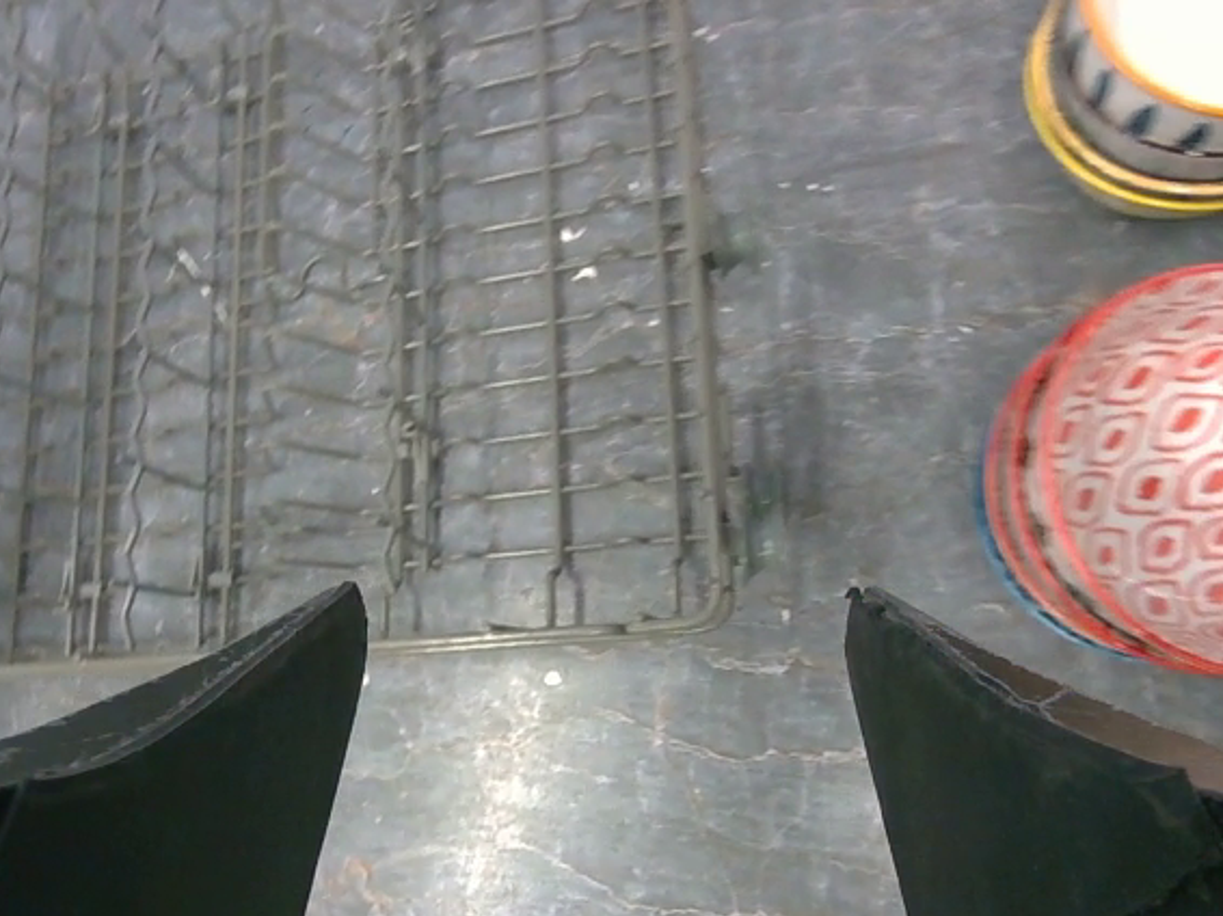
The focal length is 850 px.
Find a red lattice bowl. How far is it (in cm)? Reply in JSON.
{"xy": [1163, 487], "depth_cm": 27.6}
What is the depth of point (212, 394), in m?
0.471
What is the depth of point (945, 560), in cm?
36.2
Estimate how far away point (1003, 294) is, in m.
0.376
